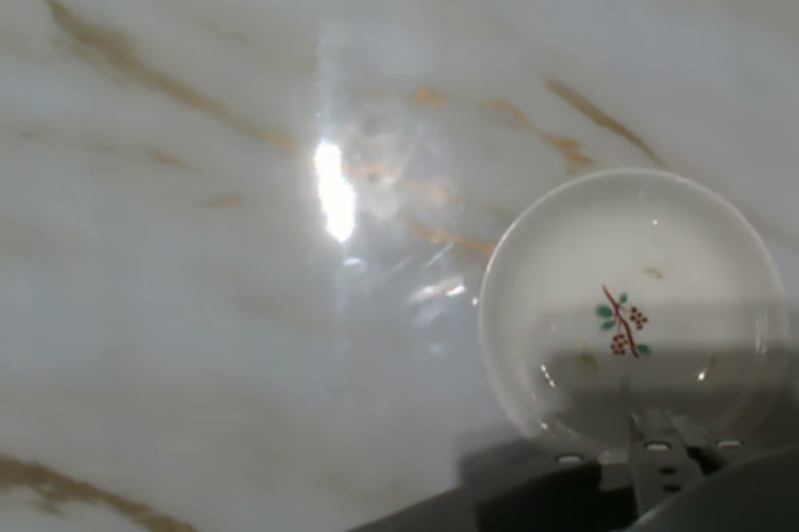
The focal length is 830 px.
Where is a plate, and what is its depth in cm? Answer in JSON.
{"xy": [633, 318], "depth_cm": 28.6}
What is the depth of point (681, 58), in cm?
29.8
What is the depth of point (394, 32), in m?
0.292
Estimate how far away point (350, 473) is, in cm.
28.2
